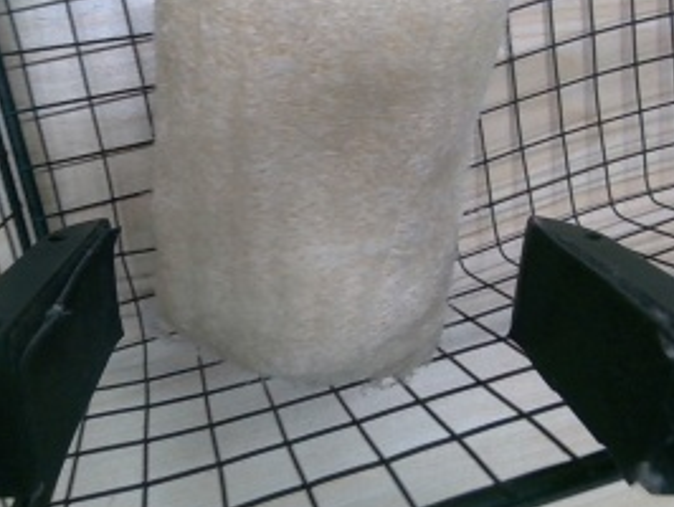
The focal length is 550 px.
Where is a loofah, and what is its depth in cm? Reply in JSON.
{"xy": [328, 26], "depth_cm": 8.2}
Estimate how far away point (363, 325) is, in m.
0.093
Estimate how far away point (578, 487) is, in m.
0.072
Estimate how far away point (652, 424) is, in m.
0.066
